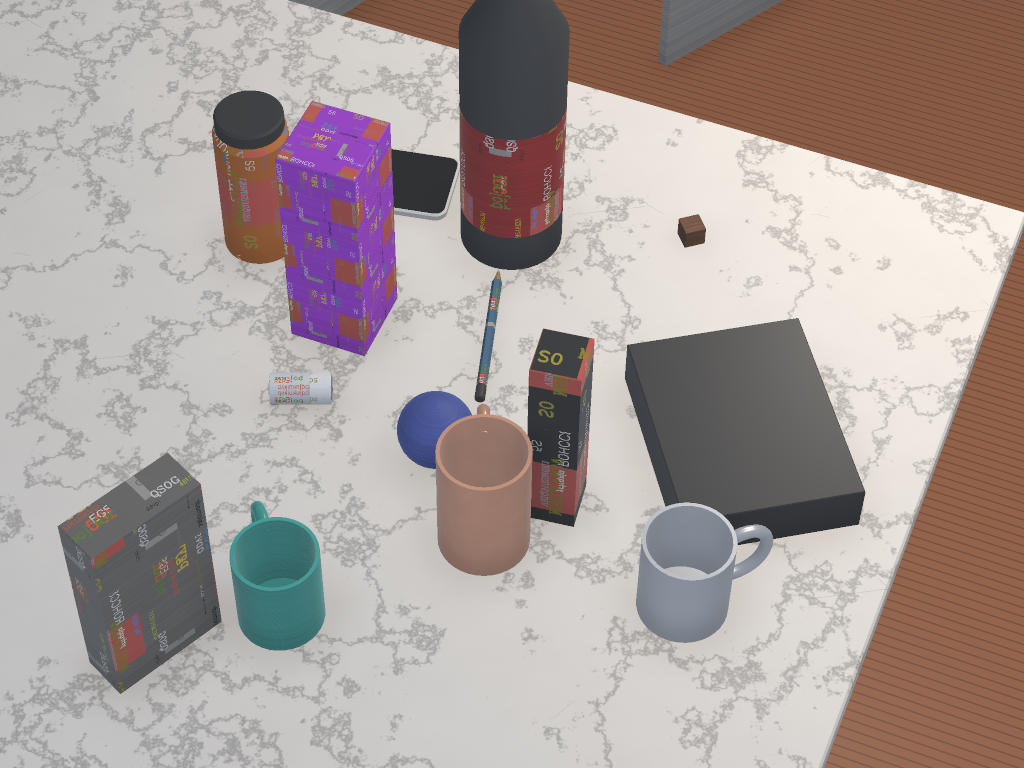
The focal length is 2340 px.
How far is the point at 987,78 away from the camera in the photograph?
3.104 metres

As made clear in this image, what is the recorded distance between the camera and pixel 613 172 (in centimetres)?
208.2

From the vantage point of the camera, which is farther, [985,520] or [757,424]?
[985,520]

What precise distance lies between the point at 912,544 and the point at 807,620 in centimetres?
86.9

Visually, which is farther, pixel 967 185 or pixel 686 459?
pixel 967 185

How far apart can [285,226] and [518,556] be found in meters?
0.320

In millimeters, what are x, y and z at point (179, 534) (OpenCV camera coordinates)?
(-235, 107, 1660)

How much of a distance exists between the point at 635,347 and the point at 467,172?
206 millimetres

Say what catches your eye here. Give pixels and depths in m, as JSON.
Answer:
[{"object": "mug", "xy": [691, 553], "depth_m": 1.792}, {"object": "pencil", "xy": [488, 338], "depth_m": 1.946}]

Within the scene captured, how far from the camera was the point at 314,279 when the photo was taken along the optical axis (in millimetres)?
1891

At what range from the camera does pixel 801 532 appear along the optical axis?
183.0cm

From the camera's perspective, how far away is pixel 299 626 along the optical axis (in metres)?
1.742

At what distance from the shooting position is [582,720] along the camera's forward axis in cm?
172.3

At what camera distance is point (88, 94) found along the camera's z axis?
2138 millimetres

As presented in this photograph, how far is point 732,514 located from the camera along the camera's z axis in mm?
1791

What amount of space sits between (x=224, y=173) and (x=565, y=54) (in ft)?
0.990

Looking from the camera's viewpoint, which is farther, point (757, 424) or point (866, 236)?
point (866, 236)

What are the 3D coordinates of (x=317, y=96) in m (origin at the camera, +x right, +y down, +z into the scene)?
(-0.178, -0.262, 2.140)
